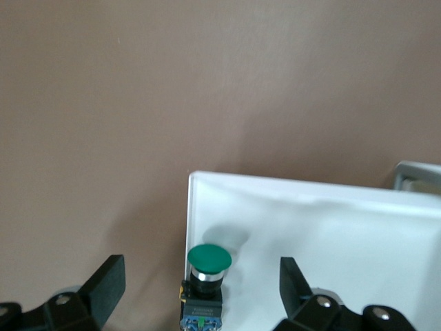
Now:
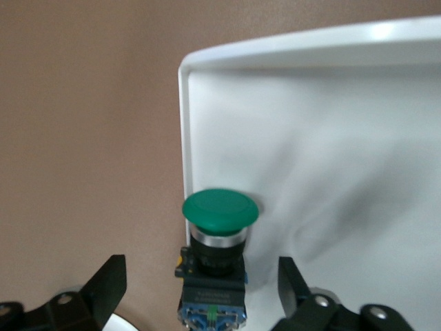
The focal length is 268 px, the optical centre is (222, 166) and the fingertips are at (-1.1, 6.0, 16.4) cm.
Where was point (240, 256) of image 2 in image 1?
[219, 287]
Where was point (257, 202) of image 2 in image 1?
[232, 255]
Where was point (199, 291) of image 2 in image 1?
[195, 308]
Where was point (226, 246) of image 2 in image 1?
[212, 280]
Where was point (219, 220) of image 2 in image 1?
[209, 264]
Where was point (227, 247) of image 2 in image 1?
[213, 281]
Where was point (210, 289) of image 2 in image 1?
[201, 307]
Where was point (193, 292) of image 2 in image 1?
[191, 308]
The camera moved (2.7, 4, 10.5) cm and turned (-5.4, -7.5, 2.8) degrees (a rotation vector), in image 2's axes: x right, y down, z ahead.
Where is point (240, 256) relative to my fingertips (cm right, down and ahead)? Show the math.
In image 1: (219, 287)
Lens distortion: small
Without the rotation = (219, 287) rotated by (5.4, 7.5, -2.8) degrees = (259, 258)
Disparity in x = 259 − 240 = 19 px
Pixels from centre = 259 − 222 = 37 px
Depth = (focal length × move right − pixels from centre × move ahead) / disparity = (268 × 2.7 − 37 × 10.5) / 19 = (723.6 − 388.5) / 19 = 335.1 / 19 = 17.6 cm
Right of the camera = (x − centre x) × depth / focal length = (240 − 222) × 17.6 / 268 = 1.2 cm
Down from the camera = (y − centre y) × depth / focal length = (256 − 166) × 17.6 / 268 = 5.9 cm
From the fingertips = (right, down, depth) − fingertips = (1.2, 5.9, 17.6) − (-1.1, 6.0, 16.4) = (2.3, -0.1, 1.2) cm
Between the fingers? maybe
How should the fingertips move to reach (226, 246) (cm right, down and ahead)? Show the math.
In image 1: (212, 280)
Lens distortion: small
Without the rotation = (212, 280) rotated by (5.4, 7.5, -2.8) degrees = (252, 251)
Disparity in x = 252 − 226 = 26 px
Pixels from centre = 252 − 222 = 30 px
Depth = (focal length × move right − pixels from centre × move ahead) / disparity = (268 × 2.7 − 30 × 10.5) / 26 = (723.6 − 315) / 26 = 408.6 / 26 = 15.7 cm
Right of the camera = (x − centre x) × depth / focal length = (226 − 222) × 15.7 / 268 = 0.2 cm
Down from the camera = (y − centre y) × depth / focal length = (246 − 166) × 15.7 / 268 = 4.7 cm
From the fingertips = (right, down, depth) − fingertips = (0.2, 4.7, 15.7) − (-1.1, 6.0, 16.4) = (1.3, -1.3, -0.7) cm
Between the fingers? maybe
